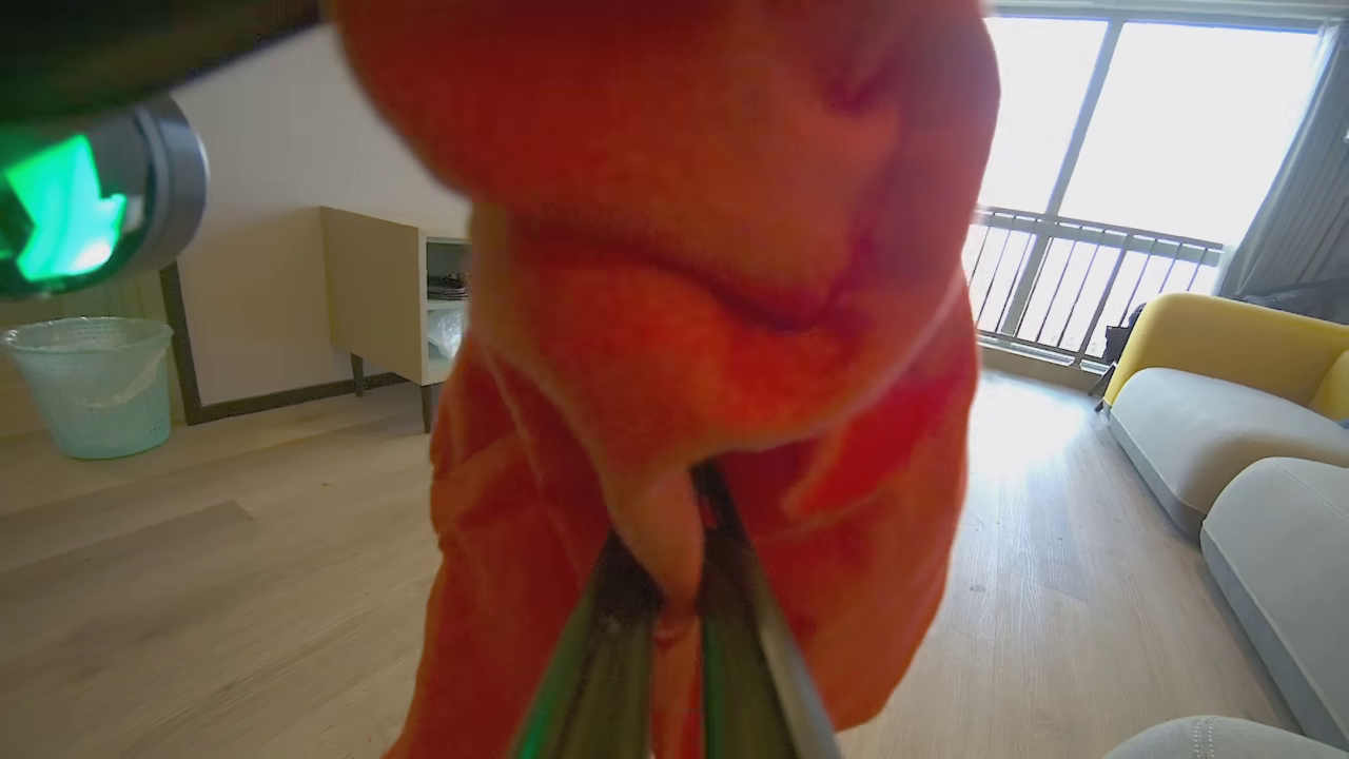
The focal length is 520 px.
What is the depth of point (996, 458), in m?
1.721
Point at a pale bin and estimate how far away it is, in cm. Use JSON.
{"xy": [90, 385], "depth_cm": 95.3}
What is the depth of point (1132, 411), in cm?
191.1
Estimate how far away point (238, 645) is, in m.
0.686
